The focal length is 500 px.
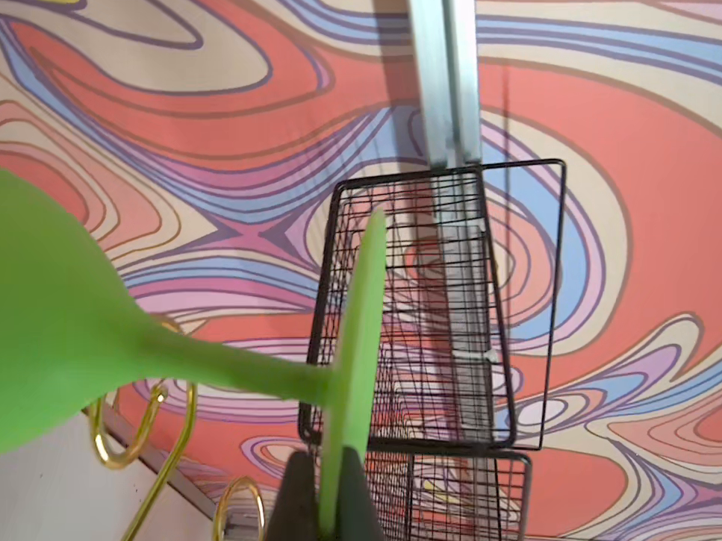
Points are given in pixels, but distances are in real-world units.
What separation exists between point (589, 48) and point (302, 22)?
166 mm

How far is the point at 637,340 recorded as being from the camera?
1.673ft

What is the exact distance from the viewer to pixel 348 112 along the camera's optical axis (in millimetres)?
326

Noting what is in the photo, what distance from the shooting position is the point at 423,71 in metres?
0.25

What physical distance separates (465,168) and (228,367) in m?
0.21

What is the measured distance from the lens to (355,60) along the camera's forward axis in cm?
29.7

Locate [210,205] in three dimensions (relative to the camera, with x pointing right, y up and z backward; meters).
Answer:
(-0.123, 0.051, -0.394)

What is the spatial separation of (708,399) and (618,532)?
1.160 feet

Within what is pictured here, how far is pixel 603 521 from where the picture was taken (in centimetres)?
82.1

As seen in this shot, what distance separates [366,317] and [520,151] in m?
0.28

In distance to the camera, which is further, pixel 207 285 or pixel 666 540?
pixel 666 540

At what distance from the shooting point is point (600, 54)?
0.29 metres

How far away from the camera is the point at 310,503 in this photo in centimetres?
8.4

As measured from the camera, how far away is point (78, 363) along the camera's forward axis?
110mm

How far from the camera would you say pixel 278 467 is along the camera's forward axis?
31.13 inches

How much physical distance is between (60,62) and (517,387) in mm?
518

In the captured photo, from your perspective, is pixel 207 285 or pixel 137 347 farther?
pixel 207 285

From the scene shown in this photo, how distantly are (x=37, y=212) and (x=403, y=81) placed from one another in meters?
0.24

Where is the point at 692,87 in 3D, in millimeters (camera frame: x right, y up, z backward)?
(196, 104, -310)

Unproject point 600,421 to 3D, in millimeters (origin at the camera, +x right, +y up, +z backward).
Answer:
(264, -152, -623)

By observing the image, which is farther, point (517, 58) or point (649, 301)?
point (649, 301)

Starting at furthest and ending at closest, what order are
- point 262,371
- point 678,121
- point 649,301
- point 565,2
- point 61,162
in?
1. point 649,301
2. point 61,162
3. point 678,121
4. point 565,2
5. point 262,371

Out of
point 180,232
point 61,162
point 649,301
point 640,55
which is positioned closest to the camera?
point 640,55
